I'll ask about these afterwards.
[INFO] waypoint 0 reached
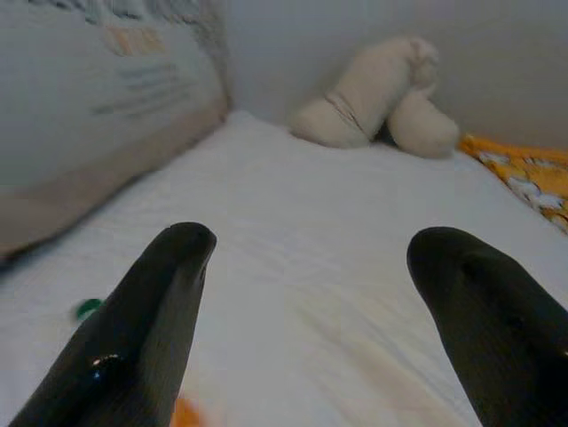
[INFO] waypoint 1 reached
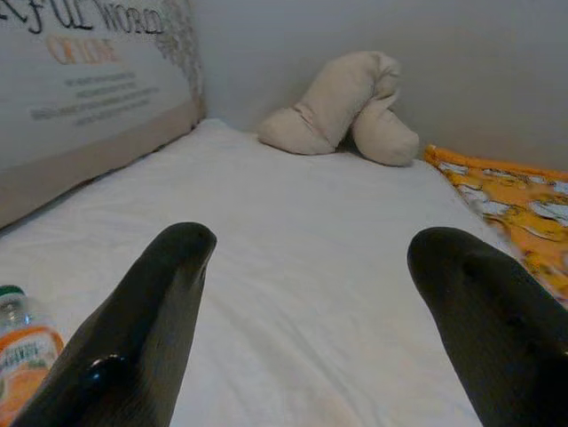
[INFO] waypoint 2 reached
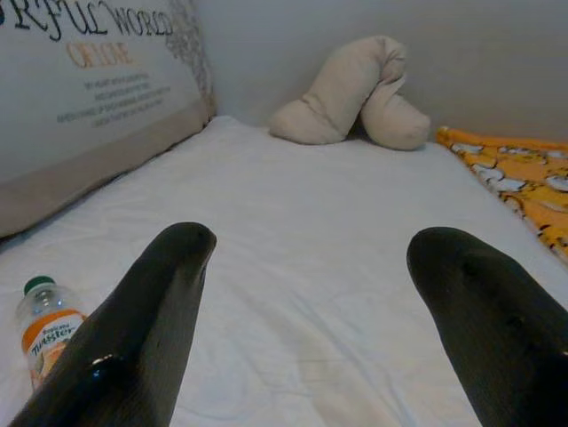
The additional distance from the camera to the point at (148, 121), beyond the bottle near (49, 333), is 491 millimetres.
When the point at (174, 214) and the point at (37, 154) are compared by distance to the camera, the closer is the point at (37, 154).
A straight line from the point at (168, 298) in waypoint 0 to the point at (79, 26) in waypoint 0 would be 557 millimetres long.
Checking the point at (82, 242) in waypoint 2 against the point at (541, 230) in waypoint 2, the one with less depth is the point at (82, 242) in waypoint 2.
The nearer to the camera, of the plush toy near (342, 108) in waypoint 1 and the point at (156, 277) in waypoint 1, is the point at (156, 277) in waypoint 1.
